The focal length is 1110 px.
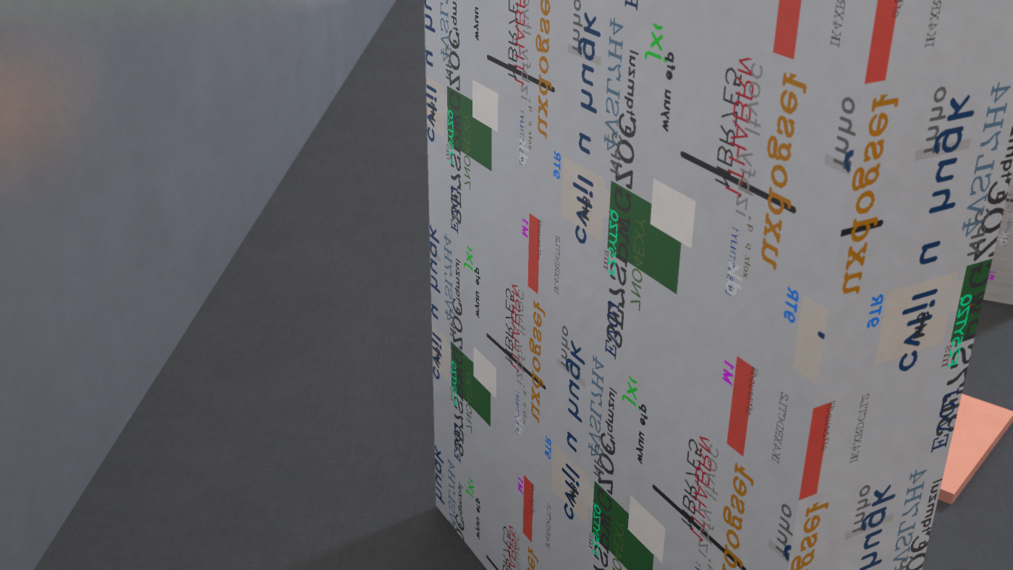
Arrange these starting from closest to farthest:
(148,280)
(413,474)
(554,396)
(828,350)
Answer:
(828,350)
(554,396)
(413,474)
(148,280)

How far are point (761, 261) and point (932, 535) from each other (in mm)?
275

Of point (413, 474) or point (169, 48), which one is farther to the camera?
point (169, 48)

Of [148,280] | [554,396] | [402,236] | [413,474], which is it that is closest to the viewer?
[554,396]

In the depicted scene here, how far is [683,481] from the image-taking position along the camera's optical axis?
31.2cm

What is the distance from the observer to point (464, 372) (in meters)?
0.43

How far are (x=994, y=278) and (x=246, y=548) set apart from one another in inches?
18.29

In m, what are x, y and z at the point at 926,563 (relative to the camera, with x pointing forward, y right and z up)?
(0.464, 0.175, -0.116)

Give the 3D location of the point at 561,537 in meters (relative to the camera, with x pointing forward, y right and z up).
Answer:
(0.388, 0.019, -0.088)

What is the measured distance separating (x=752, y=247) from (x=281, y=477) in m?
0.31

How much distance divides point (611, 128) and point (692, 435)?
0.09 m

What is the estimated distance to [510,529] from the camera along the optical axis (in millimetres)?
426

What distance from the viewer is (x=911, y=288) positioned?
25.7cm

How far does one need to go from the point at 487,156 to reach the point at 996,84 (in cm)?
17.5

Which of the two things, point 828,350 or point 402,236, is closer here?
point 828,350

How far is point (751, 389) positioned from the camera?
10.86 inches

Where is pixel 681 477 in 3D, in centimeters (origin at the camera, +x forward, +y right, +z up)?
(31.2, 4.9, -5.4)

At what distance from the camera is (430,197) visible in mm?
426

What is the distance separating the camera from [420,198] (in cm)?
81.5

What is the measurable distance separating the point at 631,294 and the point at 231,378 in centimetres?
33.1

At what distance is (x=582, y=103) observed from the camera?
317mm

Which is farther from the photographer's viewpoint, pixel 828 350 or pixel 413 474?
pixel 413 474

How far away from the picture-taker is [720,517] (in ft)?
0.98
